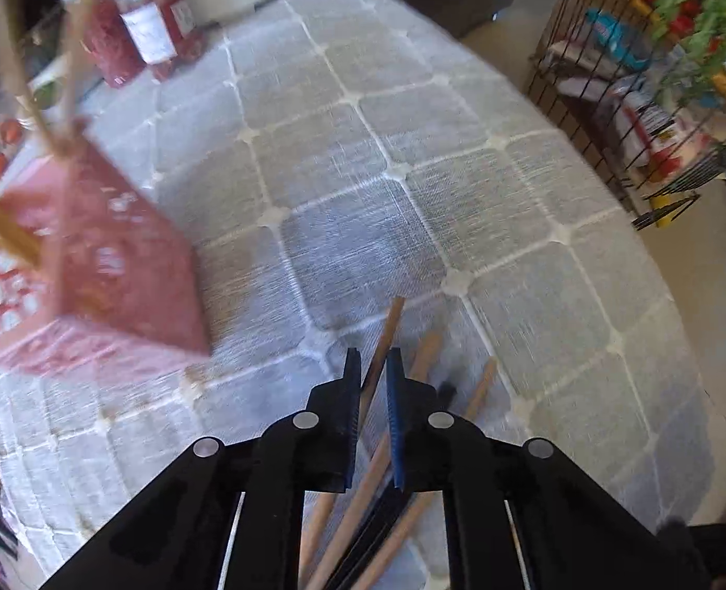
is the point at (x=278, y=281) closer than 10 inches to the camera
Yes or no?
yes
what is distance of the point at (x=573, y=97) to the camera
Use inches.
Estimated at 12.4 inches.
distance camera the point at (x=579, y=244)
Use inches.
The camera is 6.2 inches from the point at (x=579, y=244).
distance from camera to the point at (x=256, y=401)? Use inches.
I'd estimate 5.6 inches.
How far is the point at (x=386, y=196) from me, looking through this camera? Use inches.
Somewhere near 6.6 inches.
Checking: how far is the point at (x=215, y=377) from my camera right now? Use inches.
The camera is 5.7 inches from the point at (x=215, y=377).
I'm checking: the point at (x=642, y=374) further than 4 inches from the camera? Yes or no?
yes
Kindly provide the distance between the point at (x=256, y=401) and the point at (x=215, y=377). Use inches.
1.0 inches
